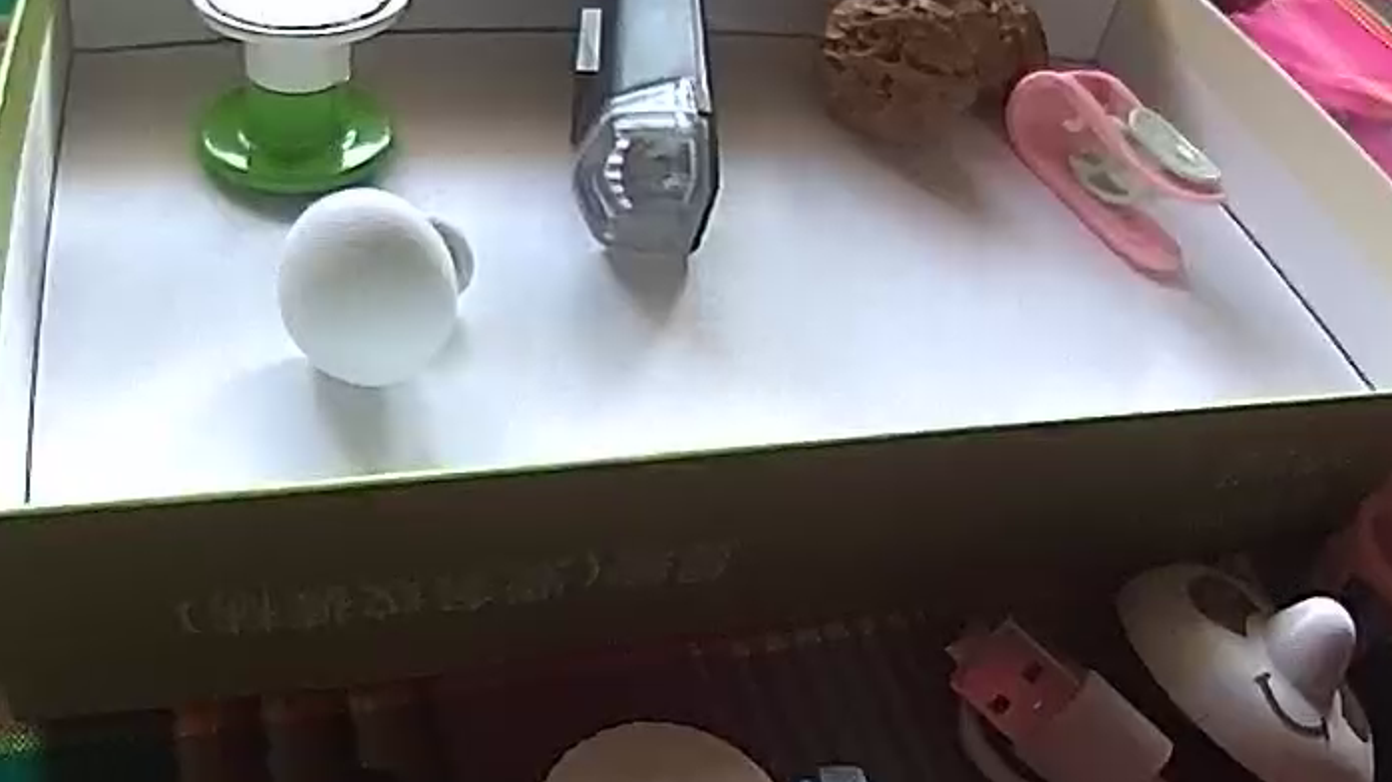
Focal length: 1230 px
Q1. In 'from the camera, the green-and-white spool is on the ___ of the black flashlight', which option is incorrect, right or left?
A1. right

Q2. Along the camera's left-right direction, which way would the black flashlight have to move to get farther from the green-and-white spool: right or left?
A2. right

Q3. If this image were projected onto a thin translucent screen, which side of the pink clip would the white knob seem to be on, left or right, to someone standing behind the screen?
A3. right

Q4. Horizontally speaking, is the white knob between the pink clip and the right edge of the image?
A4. no

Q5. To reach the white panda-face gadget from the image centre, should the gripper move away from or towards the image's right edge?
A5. towards

